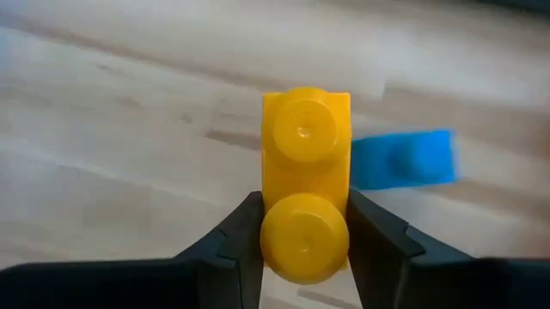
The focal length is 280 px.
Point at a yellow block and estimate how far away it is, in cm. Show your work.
Location: (306, 124)
Opposite edges: (305, 283), (306, 88)
Apparent span = sqrt((306 - 305)^2 + (283 - 88)^2) = 195 px
Physical span ≈ 5.8 cm
Distance = focal length * physical span / apparent span = 280 * 5.8 / 195 = 8.3 cm
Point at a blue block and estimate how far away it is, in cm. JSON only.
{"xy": [398, 159], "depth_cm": 14.2}
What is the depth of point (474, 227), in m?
0.19
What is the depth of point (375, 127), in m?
0.20
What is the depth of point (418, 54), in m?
0.20
